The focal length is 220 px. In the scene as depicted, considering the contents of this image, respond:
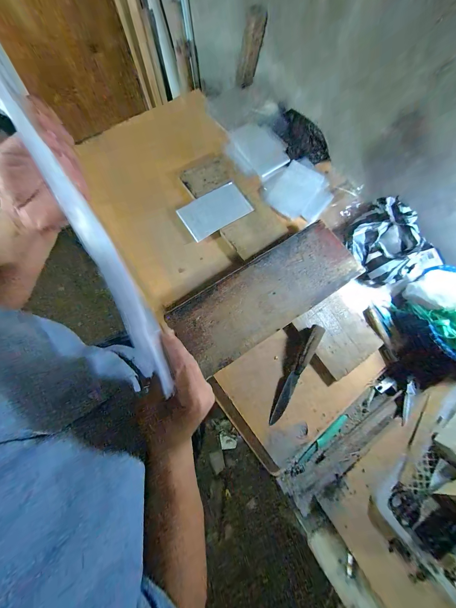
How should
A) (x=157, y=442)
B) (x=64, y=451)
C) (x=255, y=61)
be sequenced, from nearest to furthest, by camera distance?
(x=64, y=451) < (x=157, y=442) < (x=255, y=61)

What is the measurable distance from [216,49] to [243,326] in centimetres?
117.9

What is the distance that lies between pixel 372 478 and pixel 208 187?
80.7 cm

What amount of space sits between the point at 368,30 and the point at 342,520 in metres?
1.073

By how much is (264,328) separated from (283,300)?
8.1cm

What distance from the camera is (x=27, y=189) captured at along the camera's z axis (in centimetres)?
24.7

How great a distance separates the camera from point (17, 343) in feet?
0.791

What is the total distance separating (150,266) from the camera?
574 mm

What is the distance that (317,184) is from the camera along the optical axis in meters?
0.689

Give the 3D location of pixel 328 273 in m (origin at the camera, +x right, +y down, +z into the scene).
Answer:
(0.250, -0.075, 0.555)

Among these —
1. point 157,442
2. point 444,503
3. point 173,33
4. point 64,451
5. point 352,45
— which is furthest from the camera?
point 173,33

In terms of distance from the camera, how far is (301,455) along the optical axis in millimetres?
506

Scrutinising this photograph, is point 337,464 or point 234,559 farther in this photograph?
point 337,464

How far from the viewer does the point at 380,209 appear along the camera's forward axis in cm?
63.4

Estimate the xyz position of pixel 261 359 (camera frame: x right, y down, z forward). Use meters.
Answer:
(0.082, 0.135, 0.550)

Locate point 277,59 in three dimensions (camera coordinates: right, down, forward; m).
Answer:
(0.156, -0.777, 0.713)

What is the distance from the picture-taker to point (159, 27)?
1.097m

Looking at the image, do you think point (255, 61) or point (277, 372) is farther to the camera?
point (255, 61)

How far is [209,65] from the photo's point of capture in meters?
0.983

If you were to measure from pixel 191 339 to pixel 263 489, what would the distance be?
0.339 meters

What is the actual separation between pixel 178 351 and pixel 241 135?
0.748 m

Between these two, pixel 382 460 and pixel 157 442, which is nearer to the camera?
pixel 157 442

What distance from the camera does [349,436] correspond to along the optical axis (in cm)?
53.0
